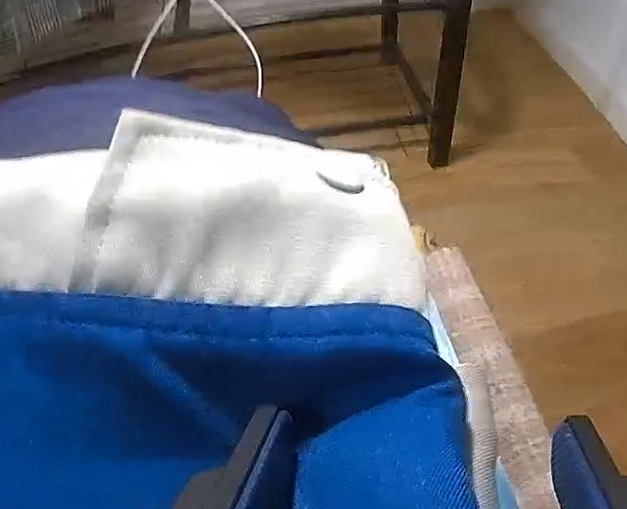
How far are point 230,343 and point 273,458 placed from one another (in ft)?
0.099

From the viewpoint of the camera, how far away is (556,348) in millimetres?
649

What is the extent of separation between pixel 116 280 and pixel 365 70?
945 mm

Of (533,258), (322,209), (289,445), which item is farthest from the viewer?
(533,258)

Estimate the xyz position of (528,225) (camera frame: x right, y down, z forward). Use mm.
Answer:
(299, -41, 780)

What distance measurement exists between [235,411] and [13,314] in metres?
0.062

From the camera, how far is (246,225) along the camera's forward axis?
146mm

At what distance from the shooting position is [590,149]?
88.3cm

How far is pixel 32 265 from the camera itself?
0.453 ft

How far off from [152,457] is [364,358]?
0.169ft

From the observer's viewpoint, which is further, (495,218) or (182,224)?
(495,218)

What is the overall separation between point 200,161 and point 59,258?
0.047m

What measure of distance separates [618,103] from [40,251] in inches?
39.67

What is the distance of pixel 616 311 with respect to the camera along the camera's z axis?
2.215 ft

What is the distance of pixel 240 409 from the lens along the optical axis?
0.124 meters

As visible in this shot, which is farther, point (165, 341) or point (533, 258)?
point (533, 258)

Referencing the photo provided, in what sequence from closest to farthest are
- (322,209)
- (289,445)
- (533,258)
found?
(289,445) < (322,209) < (533,258)

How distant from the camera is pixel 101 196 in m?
0.147

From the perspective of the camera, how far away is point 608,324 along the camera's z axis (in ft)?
2.180

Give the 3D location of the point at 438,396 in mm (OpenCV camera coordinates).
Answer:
(26, 30, 118)

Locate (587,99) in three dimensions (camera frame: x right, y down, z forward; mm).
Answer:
(501, -295, 977)

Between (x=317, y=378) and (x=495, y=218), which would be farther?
(x=495, y=218)

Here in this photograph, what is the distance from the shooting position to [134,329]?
127 millimetres
